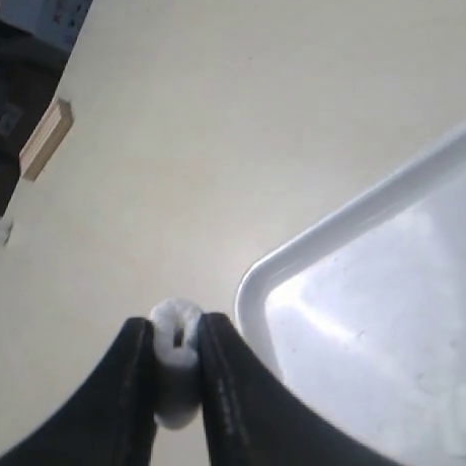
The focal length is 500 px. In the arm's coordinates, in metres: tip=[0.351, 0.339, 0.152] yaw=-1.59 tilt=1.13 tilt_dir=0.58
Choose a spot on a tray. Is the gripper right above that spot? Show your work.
Tray: pixel (370, 314)
Going straight down, the gripper lands at: (462, 417)
Offset right in the image ~ -0.033 m
Offset up in the image ~ 0.052 m
Image right, in the arm's axes = (cos(yaw), sin(yaw)) = (cos(-1.59), sin(-1.59)) = (-0.019, -1.000)
Image up, in the arm's axes = (-sin(yaw), cos(yaw)) = (1.000, -0.019)
Move = offset right * image right + offset up * image up = -0.033 * (-0.019, -1.000) + 0.052 * (1.000, -0.019) = (0.053, 0.032) m
Goal = tip + move = (0.351, 0.339) + (0.053, 0.032) = (0.404, 0.371) m
Length of the move = sqrt(0.053**2 + 0.032**2) = 0.062 m
Lined up (within 0.02 m)? 0.062 >= 0.02, so no
